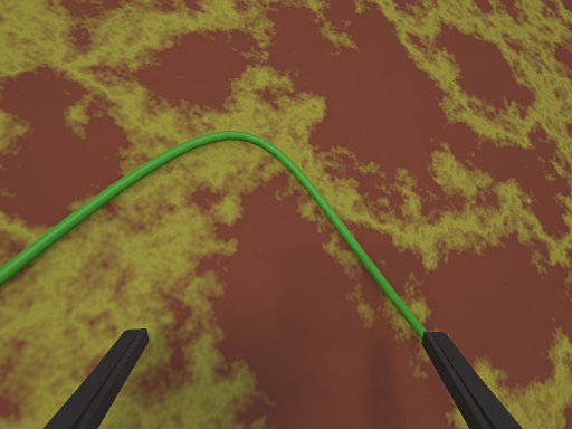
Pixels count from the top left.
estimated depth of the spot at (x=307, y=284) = 0.145 m
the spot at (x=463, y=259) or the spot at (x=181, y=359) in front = the spot at (x=181, y=359)
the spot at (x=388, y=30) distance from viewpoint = 0.233 m
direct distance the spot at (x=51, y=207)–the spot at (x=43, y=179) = 0.014 m
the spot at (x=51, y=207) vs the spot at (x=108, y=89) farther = the spot at (x=108, y=89)
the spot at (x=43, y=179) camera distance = 0.126 m
